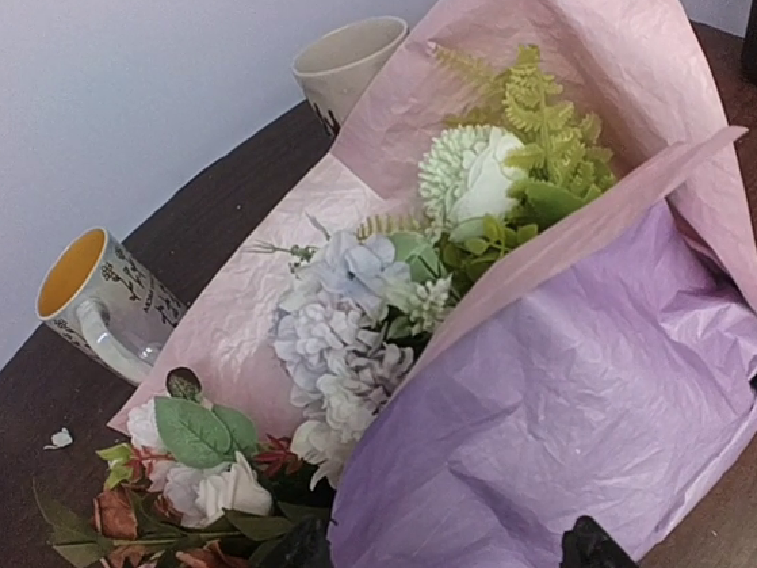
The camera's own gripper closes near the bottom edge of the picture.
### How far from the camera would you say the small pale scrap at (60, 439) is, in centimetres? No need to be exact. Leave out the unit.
32

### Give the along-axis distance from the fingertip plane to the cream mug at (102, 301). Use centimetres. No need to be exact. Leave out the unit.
17

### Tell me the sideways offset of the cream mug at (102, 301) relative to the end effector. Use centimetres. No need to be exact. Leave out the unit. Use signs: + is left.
24

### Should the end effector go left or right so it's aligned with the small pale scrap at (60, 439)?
left

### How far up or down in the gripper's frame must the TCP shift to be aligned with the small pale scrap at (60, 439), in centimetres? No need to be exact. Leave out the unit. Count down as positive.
16

